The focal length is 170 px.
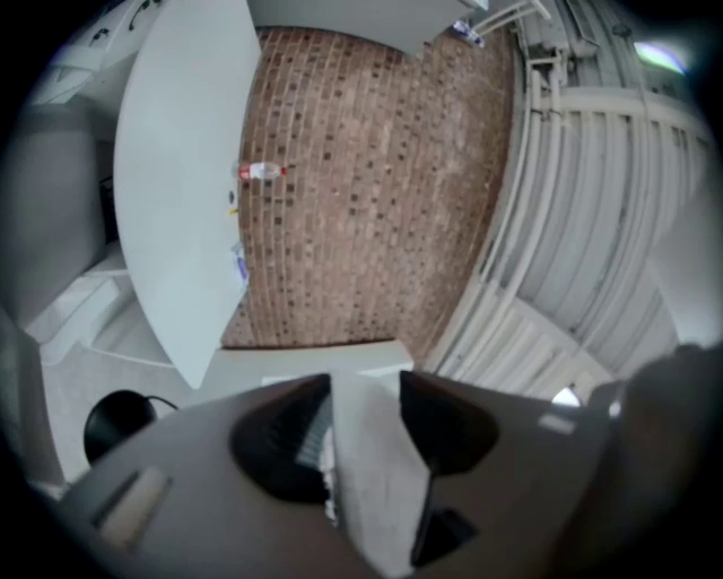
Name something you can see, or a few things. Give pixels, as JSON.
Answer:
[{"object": "white wall", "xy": [371, 475]}]

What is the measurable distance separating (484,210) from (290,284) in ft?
5.091

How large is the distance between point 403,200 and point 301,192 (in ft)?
1.945

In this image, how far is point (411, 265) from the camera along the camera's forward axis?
119.3 centimetres

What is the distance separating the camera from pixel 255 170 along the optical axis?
1.680 ft

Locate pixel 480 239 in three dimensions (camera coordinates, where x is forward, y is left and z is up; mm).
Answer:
(1252, -1009, 433)

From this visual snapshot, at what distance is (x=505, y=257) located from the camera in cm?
107.9

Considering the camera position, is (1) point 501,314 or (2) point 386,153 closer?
(2) point 386,153

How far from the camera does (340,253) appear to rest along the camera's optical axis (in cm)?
101.3

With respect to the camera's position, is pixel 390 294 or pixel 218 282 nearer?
pixel 218 282

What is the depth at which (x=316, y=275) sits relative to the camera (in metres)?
1.040

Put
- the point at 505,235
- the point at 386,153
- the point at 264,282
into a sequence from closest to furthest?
the point at 386,153 → the point at 264,282 → the point at 505,235

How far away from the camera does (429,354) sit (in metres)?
1.924

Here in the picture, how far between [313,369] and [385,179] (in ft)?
4.268

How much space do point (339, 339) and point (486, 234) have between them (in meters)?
1.554

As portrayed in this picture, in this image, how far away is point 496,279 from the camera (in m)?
1.165

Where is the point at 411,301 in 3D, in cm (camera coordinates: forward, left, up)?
(137.0, -40.6, -9.7)

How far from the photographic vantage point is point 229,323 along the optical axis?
1.025m
